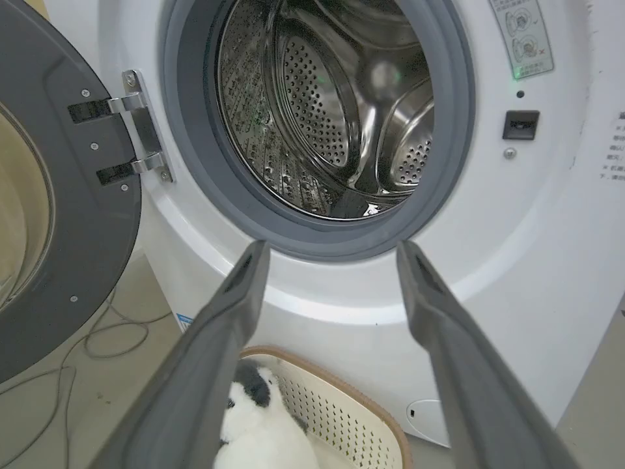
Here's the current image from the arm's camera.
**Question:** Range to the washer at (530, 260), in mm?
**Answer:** Maybe 262 mm.

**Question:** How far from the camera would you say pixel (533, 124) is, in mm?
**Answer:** I'd say 226 mm.

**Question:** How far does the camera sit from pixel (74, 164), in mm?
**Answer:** 366 mm, roughly.

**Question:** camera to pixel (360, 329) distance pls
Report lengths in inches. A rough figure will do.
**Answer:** Its depth is about 16 in.

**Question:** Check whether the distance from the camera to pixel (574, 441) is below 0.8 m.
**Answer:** yes

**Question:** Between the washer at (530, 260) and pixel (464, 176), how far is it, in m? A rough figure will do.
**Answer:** The distance is about 0.09 m.

